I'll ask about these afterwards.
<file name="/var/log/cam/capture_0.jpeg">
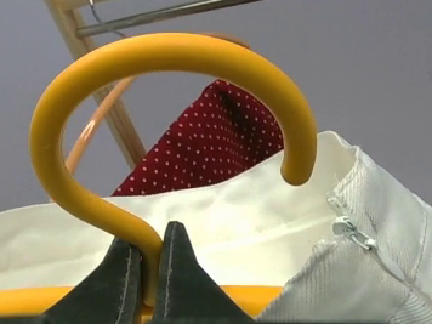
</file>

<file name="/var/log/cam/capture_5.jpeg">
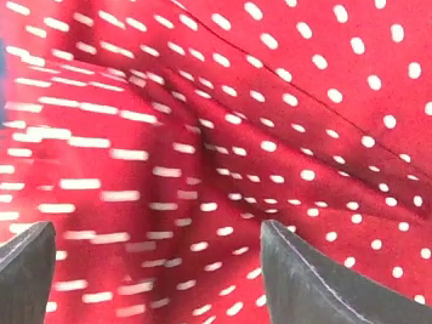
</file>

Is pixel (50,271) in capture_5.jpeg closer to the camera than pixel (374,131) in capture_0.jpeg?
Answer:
Yes.
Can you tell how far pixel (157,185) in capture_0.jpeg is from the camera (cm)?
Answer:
Roughly 46.2 centimeters.
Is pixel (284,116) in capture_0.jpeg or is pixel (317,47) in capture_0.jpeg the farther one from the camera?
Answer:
Pixel (317,47) in capture_0.jpeg.
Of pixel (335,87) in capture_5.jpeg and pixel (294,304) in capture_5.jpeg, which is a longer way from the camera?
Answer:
Pixel (335,87) in capture_5.jpeg.
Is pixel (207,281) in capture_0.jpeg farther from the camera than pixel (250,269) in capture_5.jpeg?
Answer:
No.
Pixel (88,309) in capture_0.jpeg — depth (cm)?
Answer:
Roughly 8.1 centimeters.
